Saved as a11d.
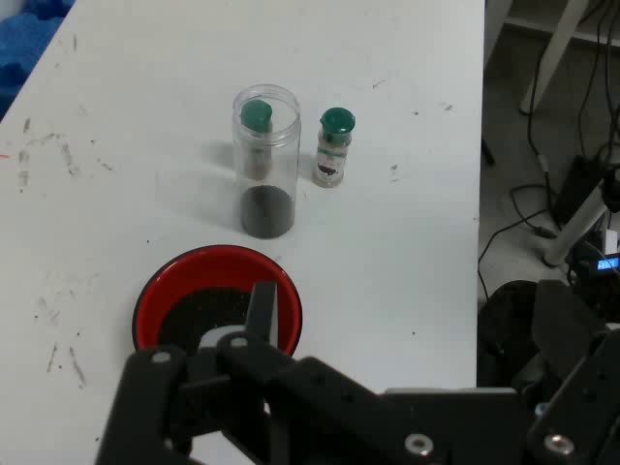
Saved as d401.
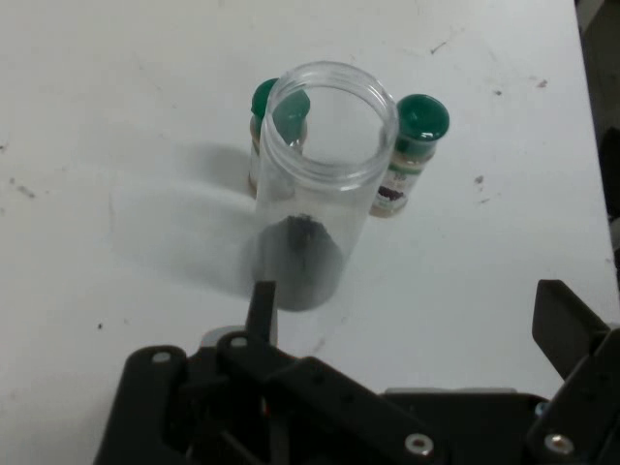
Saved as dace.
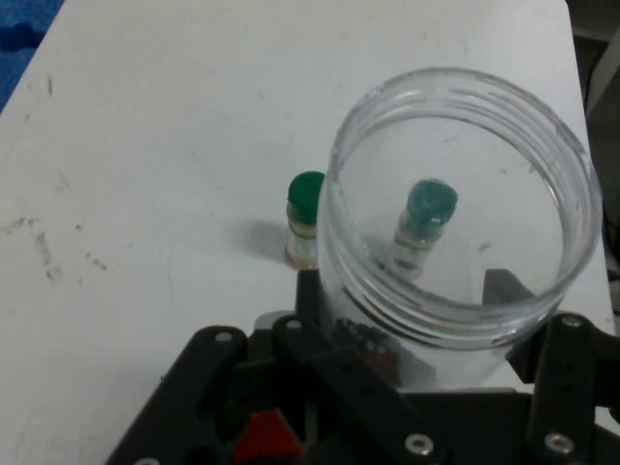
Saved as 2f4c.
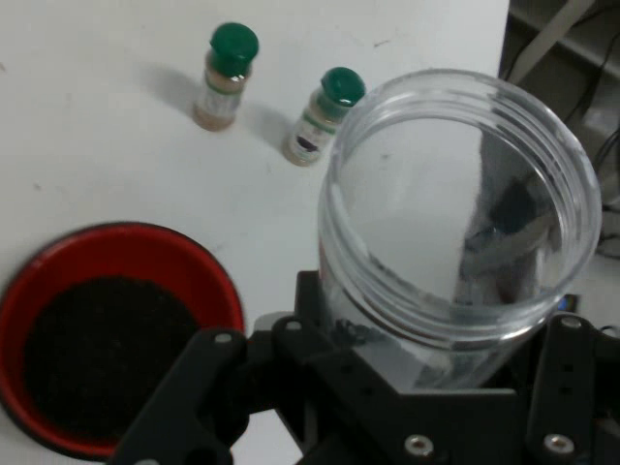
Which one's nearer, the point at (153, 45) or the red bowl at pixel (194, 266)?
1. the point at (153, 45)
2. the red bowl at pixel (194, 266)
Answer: 2
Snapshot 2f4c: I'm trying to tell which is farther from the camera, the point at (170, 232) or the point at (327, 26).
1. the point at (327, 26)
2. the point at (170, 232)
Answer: 1
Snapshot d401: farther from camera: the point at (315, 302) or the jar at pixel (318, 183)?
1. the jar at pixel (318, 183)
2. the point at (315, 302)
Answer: 2
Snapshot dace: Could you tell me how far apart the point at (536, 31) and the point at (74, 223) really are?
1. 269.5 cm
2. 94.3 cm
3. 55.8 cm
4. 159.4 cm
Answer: 3
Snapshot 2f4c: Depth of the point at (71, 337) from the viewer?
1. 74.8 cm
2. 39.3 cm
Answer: 2
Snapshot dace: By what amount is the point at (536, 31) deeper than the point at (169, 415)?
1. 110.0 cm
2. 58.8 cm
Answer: 2
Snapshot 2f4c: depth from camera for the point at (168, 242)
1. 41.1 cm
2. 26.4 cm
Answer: 1
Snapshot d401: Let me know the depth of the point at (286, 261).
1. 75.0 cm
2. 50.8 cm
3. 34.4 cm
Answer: 3
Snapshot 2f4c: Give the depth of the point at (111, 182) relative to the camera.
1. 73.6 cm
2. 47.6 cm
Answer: 2
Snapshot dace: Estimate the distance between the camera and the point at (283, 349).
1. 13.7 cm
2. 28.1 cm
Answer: 1
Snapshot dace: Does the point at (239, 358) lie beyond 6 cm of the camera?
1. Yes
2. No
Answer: 1
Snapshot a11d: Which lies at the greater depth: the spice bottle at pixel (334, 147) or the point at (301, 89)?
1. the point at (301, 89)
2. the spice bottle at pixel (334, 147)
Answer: 1
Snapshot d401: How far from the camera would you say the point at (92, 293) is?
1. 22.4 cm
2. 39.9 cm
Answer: 2
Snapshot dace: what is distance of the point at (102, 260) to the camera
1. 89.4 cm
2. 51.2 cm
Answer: 2
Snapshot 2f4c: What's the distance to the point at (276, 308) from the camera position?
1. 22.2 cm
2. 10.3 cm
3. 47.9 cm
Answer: 3
